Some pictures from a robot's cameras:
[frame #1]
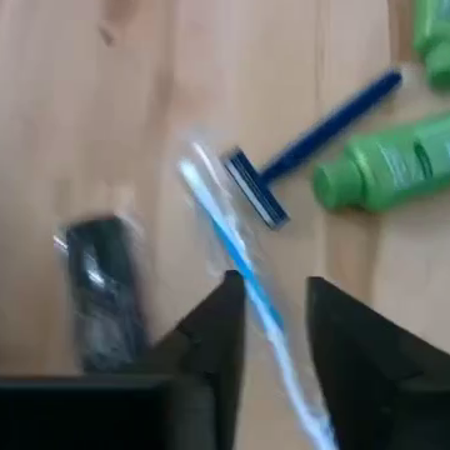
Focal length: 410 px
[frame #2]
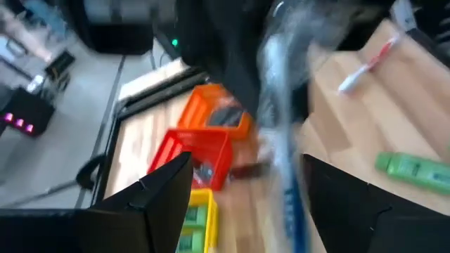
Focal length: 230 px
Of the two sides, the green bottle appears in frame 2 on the right.
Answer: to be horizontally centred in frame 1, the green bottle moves left.
